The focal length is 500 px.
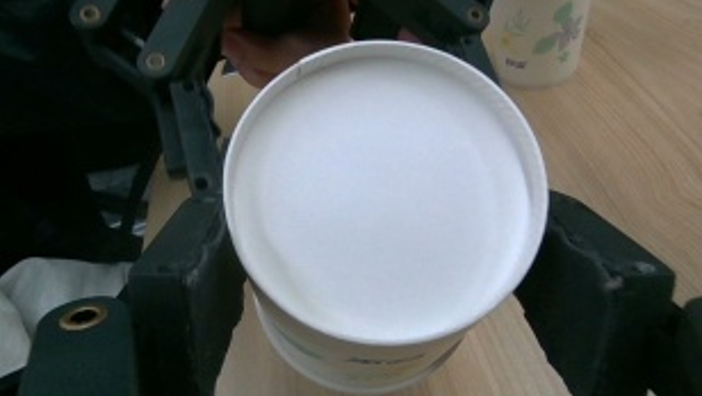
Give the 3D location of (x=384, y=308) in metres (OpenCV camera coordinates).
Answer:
(0.005, 0.017, 0.079)

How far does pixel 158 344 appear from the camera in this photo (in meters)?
0.07

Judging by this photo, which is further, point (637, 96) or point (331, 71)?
point (637, 96)

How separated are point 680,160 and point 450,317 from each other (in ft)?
0.82

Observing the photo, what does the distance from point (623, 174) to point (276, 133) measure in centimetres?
24.3

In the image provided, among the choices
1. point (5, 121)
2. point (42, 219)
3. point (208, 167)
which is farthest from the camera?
point (42, 219)

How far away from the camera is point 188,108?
0.427ft

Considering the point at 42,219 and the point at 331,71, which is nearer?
the point at 331,71

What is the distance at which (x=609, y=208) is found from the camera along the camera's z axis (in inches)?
10.15

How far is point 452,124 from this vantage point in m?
0.09

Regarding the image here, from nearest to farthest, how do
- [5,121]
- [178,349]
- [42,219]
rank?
[178,349] < [5,121] < [42,219]

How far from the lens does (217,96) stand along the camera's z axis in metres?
0.45

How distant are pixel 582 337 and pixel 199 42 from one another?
12.3 cm

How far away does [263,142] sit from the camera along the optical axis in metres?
0.09

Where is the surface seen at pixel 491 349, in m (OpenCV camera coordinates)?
(0.062, 0.067, 0.222)

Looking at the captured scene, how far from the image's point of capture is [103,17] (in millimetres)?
135

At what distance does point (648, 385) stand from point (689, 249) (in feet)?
0.63

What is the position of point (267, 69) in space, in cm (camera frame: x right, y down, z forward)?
(-3.4, -5.3, 20.1)

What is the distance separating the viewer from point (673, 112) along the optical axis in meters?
0.29

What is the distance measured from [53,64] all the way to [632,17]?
15.28 inches

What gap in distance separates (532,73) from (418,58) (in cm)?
26.9

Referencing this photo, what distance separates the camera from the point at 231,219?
78 mm

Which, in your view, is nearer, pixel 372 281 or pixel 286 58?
pixel 372 281
